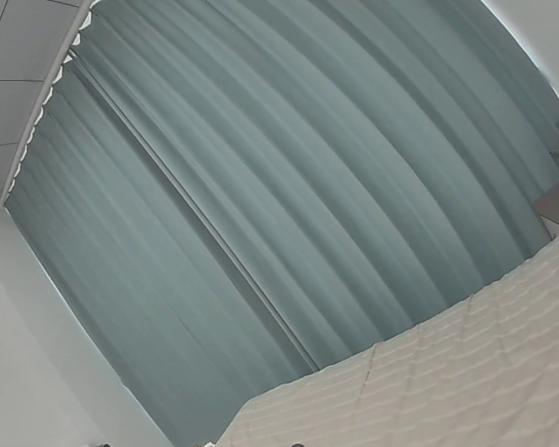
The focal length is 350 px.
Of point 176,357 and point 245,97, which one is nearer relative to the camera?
point 245,97

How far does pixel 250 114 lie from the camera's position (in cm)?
173.1

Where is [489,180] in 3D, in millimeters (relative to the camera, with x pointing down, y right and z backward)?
(-198, 893, -1452)

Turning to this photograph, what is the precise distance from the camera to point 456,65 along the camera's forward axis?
4.632ft

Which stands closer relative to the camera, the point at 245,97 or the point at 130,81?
the point at 245,97

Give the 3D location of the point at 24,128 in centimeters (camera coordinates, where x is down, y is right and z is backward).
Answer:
(-83.7, -192.2, -223.6)

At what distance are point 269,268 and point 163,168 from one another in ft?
2.76

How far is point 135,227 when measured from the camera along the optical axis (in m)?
2.12

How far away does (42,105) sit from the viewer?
2185 millimetres

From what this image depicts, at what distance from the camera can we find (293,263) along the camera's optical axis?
5.962ft

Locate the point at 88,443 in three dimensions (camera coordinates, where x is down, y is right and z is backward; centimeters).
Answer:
(179.5, -147.9, -216.9)

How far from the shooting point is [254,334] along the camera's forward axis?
77.68 inches

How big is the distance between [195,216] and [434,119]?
1291 millimetres

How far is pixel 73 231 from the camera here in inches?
92.38

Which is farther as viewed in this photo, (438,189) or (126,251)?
(126,251)

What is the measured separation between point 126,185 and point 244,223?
0.84 meters

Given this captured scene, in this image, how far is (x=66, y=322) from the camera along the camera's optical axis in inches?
96.91

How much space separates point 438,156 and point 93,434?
2919mm

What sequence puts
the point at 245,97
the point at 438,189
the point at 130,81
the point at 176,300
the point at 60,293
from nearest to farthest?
the point at 438,189
the point at 245,97
the point at 130,81
the point at 176,300
the point at 60,293

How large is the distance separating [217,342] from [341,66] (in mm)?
1671

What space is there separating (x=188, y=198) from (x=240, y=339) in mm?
890

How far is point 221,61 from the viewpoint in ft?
5.63

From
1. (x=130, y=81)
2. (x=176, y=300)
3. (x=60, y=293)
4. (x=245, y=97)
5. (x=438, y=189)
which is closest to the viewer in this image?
(x=438, y=189)
